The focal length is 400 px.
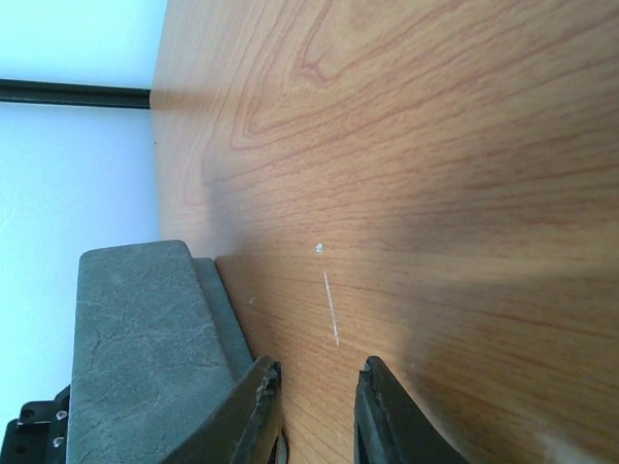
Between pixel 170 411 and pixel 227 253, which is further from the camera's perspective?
pixel 227 253

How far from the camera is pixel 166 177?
0.546 metres

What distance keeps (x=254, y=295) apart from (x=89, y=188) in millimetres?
630

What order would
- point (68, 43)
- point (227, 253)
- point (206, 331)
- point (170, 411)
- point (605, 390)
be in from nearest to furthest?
point (605, 390)
point (170, 411)
point (206, 331)
point (227, 253)
point (68, 43)

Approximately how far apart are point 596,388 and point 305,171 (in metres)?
0.104

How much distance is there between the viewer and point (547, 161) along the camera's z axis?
6.1 cm

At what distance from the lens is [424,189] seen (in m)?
0.086

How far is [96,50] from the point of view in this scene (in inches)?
22.89

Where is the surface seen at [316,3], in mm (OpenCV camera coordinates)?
(2, -71, 124)

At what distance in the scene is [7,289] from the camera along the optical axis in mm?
659

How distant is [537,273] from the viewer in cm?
6.4

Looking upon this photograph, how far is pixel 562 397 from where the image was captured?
6.1 cm

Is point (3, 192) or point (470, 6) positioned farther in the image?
point (3, 192)

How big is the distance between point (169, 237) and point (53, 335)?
1.055 feet

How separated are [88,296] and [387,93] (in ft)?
0.631

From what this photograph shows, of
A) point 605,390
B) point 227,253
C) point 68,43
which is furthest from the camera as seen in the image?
point 68,43

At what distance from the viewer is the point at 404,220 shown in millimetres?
93

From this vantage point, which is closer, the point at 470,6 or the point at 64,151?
the point at 470,6

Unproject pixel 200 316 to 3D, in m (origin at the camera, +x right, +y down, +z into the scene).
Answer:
(-0.057, 0.044, 0.209)

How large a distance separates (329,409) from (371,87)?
0.104 metres

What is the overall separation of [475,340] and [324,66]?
0.292ft

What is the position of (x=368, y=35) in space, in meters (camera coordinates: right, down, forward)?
(0.015, -0.050, 0.101)

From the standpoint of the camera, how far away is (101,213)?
718 mm
